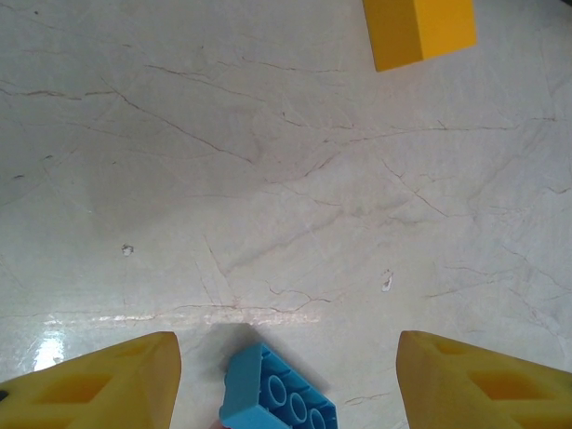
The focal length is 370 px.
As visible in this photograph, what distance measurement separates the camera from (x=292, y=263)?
0.18m

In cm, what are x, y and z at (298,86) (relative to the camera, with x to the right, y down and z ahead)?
(0.5, -5.7, 16.3)

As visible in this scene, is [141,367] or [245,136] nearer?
[141,367]

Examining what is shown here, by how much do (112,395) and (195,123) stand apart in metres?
0.11

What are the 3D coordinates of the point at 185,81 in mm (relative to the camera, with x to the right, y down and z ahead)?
(-40, -53, 144)

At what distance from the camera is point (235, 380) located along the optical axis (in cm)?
16.0

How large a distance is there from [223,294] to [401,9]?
14.5cm

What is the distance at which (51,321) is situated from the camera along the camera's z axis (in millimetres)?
139

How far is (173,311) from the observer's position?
0.519 feet

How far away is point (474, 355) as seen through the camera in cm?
7.5

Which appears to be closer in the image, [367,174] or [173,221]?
[173,221]

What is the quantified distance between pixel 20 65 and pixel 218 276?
107 mm

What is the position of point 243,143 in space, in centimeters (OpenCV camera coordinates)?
(-1.8, -3.0, 15.8)

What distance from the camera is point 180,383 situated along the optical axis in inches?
6.52

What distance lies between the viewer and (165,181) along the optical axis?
0.15 m

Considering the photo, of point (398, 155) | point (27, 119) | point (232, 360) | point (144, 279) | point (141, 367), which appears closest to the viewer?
point (141, 367)

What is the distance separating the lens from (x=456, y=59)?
0.646 feet

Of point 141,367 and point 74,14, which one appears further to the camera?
point 74,14

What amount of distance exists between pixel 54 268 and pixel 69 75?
0.07m

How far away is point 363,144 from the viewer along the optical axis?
0.18 metres

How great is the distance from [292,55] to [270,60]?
11mm

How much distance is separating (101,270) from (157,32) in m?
0.09

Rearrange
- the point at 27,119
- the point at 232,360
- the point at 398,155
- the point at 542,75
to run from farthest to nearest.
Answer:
the point at 542,75 → the point at 398,155 → the point at 232,360 → the point at 27,119
